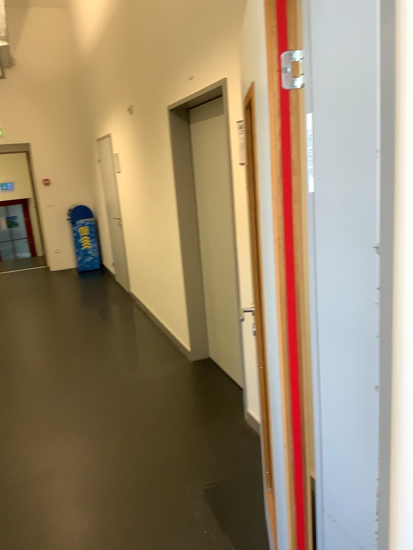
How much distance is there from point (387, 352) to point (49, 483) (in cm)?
226

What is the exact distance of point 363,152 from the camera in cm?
66

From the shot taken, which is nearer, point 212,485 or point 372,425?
point 372,425

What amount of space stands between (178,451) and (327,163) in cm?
227

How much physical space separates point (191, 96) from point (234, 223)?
89cm

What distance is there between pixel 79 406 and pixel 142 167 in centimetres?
223

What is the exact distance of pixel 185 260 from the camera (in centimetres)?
367

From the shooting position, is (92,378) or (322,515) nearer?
(322,515)

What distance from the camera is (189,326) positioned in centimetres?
384

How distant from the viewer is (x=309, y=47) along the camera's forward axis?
73cm

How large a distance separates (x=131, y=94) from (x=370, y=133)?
4.01 meters

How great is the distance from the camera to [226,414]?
9.74 feet

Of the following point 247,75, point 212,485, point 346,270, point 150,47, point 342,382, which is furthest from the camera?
point 150,47

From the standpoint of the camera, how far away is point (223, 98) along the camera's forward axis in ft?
8.27

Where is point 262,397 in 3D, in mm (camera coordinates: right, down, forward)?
(209, 472, 1684)

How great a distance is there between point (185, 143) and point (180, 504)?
242cm

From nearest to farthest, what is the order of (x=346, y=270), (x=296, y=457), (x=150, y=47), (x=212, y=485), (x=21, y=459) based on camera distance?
(x=346, y=270), (x=296, y=457), (x=212, y=485), (x=21, y=459), (x=150, y=47)

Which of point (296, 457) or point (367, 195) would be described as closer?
point (367, 195)

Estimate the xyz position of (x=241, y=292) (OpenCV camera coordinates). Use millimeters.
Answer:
(205, 135, 2654)

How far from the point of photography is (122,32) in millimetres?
4328

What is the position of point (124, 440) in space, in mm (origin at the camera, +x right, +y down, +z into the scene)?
(-486, 1032, 2758)

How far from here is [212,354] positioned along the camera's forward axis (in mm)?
3736

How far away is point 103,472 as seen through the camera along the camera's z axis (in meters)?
2.48
